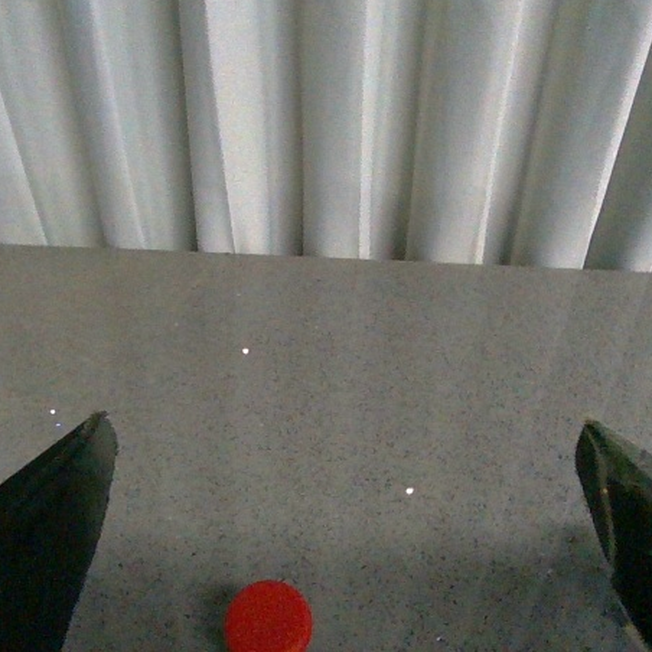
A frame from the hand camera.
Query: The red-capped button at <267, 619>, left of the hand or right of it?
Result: left
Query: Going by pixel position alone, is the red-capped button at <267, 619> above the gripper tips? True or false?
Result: False
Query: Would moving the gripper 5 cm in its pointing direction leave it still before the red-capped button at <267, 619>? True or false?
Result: True
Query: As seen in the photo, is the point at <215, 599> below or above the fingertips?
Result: Below
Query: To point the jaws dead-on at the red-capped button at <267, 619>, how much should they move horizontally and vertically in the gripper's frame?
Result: 1.8 cm left and 16.9 cm down
